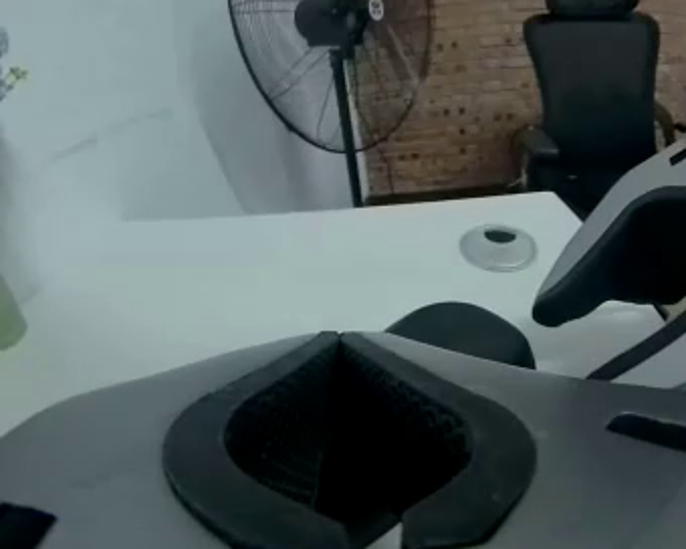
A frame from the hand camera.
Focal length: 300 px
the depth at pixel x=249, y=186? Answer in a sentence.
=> I'd estimate 79.1 cm.
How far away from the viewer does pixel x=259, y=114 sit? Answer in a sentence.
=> It's about 80.9 cm away.
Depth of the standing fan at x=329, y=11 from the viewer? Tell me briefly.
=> Roughly 57.4 cm from the viewpoint.
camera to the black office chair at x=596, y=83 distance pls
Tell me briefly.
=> Roughly 73.5 cm.
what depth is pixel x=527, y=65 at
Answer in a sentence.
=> It's about 121.0 cm away.
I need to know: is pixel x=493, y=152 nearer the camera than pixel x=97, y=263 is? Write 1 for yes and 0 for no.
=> 0
